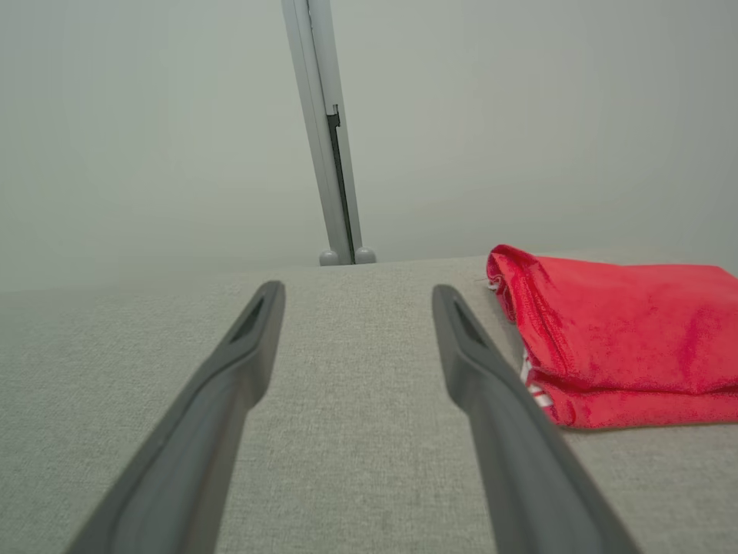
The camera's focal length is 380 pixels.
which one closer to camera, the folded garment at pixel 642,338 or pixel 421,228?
the folded garment at pixel 642,338
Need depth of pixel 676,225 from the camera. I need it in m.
0.624 meters
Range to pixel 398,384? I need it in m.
0.254 meters
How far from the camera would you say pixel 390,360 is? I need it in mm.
274 millimeters
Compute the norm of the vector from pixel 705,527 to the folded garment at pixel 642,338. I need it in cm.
10.6 centimeters
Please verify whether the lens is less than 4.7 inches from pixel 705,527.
no
